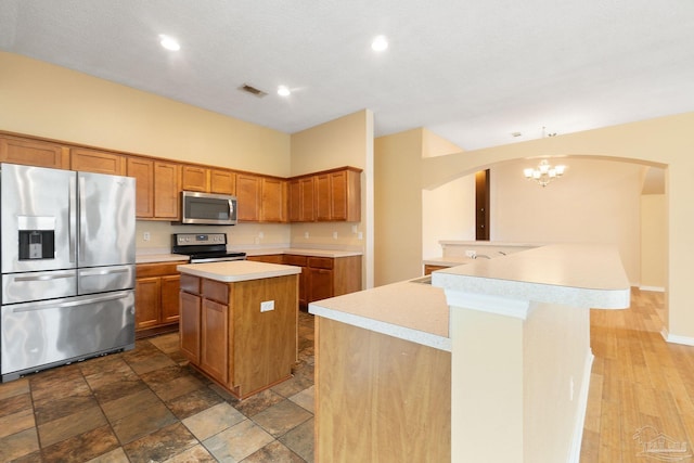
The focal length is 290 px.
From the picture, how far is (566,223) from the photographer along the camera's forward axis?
6926mm

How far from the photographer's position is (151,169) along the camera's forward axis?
3.79 m

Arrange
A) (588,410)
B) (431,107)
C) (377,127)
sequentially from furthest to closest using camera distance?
(377,127), (431,107), (588,410)

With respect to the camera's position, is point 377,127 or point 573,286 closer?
point 573,286

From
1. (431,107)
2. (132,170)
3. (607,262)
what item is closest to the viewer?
(607,262)

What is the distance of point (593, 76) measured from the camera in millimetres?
3453

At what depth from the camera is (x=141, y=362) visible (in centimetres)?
277

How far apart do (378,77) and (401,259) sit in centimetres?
300

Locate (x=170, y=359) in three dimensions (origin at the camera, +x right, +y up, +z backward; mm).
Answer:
(-1703, -1236, -2848)

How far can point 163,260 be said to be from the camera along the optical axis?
138 inches

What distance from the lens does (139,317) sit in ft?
10.8

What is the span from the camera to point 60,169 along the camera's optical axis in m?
2.87

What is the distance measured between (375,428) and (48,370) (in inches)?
126

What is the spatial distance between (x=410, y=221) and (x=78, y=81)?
4933mm

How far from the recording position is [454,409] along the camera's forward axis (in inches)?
32.2

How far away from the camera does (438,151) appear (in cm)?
572

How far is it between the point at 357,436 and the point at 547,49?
3749 millimetres

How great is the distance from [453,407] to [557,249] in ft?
4.41

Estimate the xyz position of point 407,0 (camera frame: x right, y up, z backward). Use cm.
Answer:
(48, 185, -236)

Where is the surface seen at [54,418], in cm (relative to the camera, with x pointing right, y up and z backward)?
(-194, -124, -196)

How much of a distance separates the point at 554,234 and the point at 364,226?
5346mm

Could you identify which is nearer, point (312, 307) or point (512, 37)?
point (312, 307)
